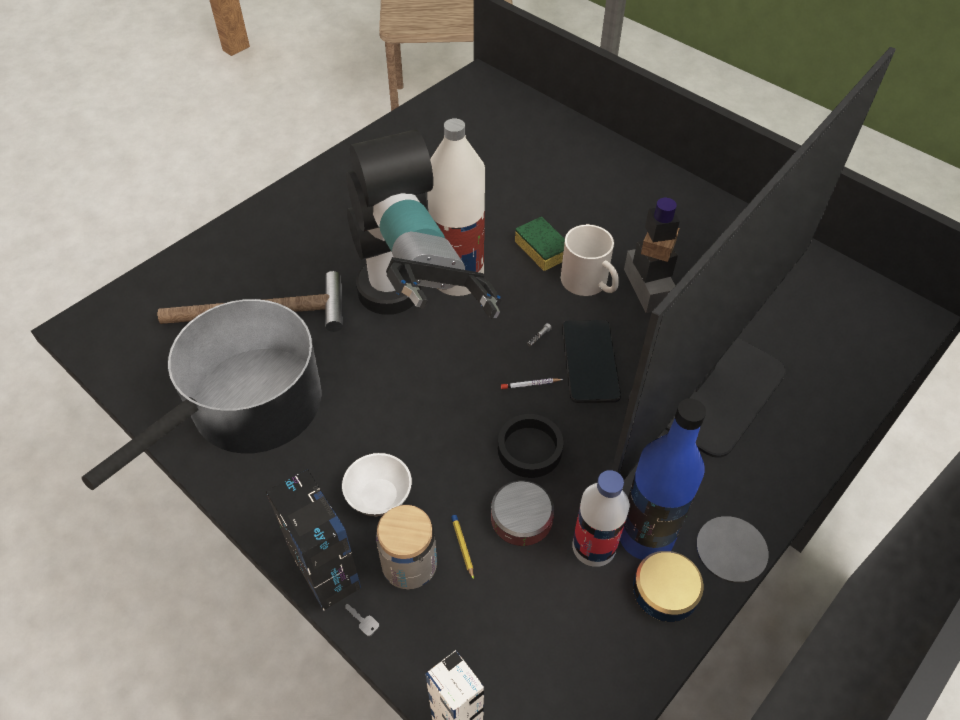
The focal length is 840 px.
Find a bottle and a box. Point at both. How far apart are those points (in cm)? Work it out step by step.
Bottle: pixel (665, 484), depth ≈ 96.4 cm
Box: pixel (315, 538), depth ≈ 94.6 cm
Difference in the image plane ≈ 40.4 cm
Depth difference = 96.4 - 94.6 = 1.8 cm
Distance = sqrt(difference in the image plane^2 + depth difference^2) = sqrt(40.4^2 + 1.8^2) = 40.4 cm
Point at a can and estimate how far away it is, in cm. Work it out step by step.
Pixel: (667, 586)
Edge pixels: (637, 571), (698, 601)
Apparent size = sqrt((698 - 637)^2 + (601 - 571)^2) = 68 px
True size ≈ 8.2 cm
Depth = focal length * true size / apparent size = 840 * 8.2 / 68 = 101.3 cm
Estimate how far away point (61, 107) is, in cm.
317.6
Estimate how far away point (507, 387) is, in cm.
128.1
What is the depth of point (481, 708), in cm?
89.2
